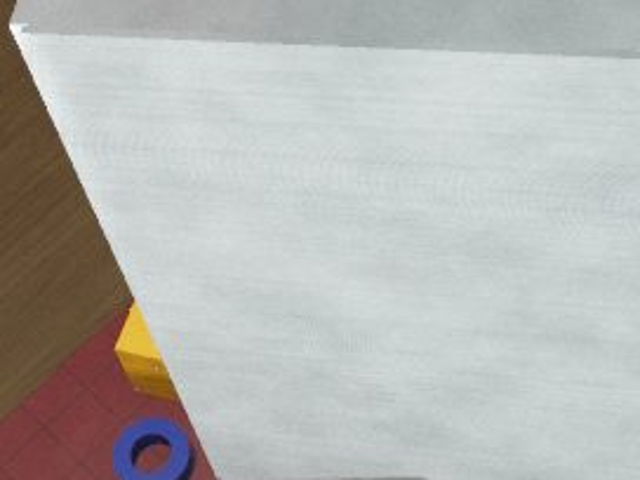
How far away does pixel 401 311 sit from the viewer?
0.646m

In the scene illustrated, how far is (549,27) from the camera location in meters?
0.479

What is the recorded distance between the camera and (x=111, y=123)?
0.547m

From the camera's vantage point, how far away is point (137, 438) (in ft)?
3.315
